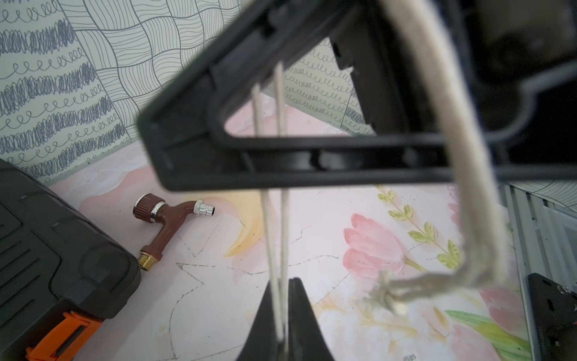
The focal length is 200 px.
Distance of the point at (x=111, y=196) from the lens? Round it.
34 centimeters
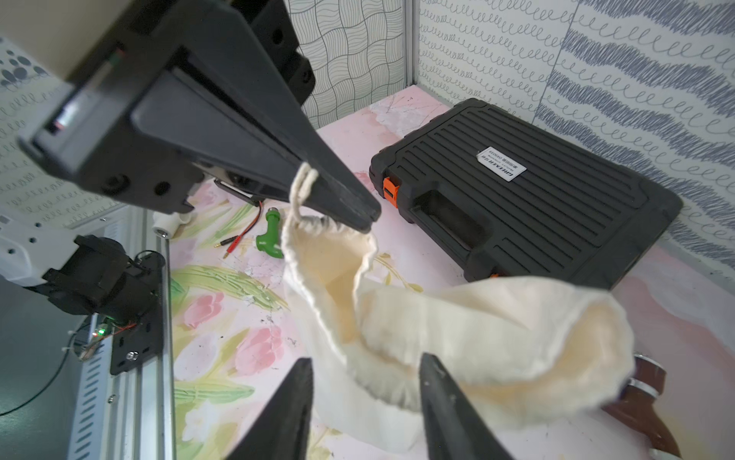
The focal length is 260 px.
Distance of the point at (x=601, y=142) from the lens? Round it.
42 centimeters
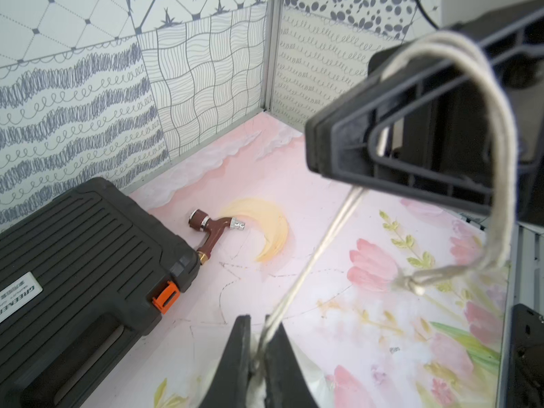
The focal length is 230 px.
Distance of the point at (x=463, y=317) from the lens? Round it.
43 centimeters
